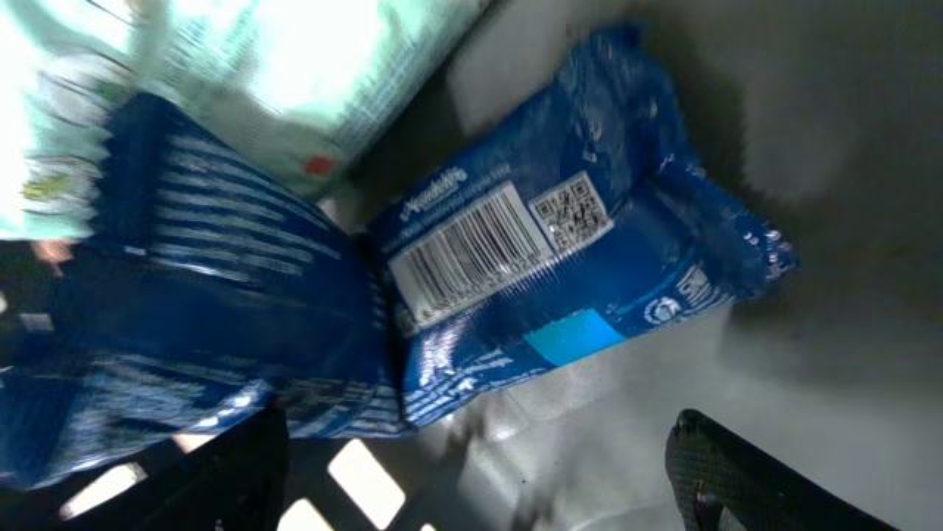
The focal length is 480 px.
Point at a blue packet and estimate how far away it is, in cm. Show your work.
Position in the image: (568, 242)
Edges: (513, 112), (604, 347)
Apparent size = √((604 - 513)² + (347 - 112)²) = 252 px
Physical size ≈ 5.1 cm
Depth = focal length · physical size / apparent size = 480 · 5.1 / 252 = 9.7 cm
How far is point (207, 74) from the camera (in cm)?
7.4
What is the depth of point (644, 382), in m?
0.12
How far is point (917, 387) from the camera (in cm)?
9.7
